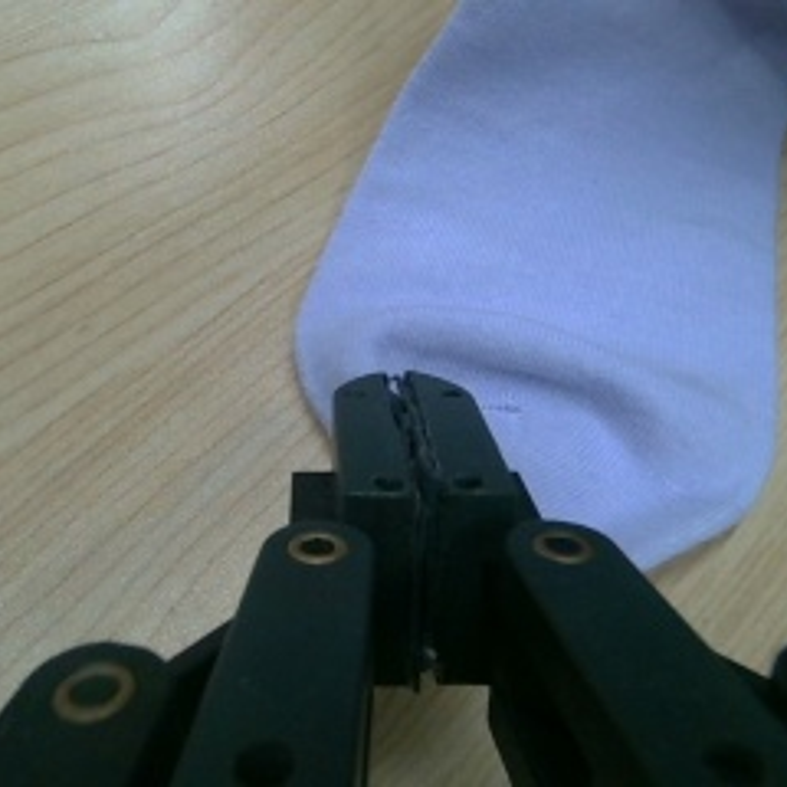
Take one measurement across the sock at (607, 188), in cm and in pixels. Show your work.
True size ~ 7.6 cm
Edges: (405, 90), (771, 268)
Size in the image = sqrt((771 - 405)**2 + (268 - 90)**2) = 407 px
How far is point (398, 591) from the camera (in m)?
0.076
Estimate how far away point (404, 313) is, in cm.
10.7
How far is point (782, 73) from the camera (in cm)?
16.2
